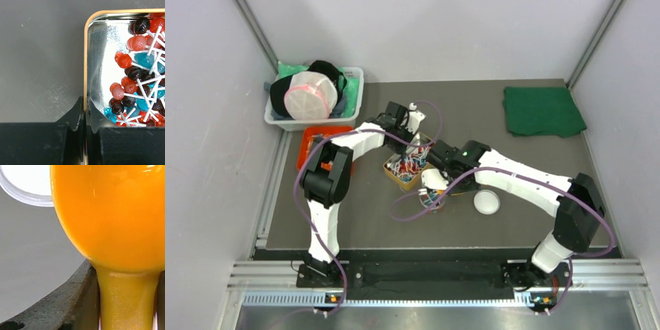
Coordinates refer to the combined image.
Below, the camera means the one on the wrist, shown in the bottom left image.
Query: What's the distance from my viewpoint to the point at [75, 173], in mm? Leave out the unit.
Result: 119
Query: how far away is the point at [17, 264] from the camera in this shot
(in mm) Leave out the unit.
Result: 375
Query: Say the depth of the point at [49, 212]. (in mm) Leave out the unit.
Result: 307
Query: Give me the depth of the point at [125, 232]. (in mm) Leave out the unit.
Result: 118
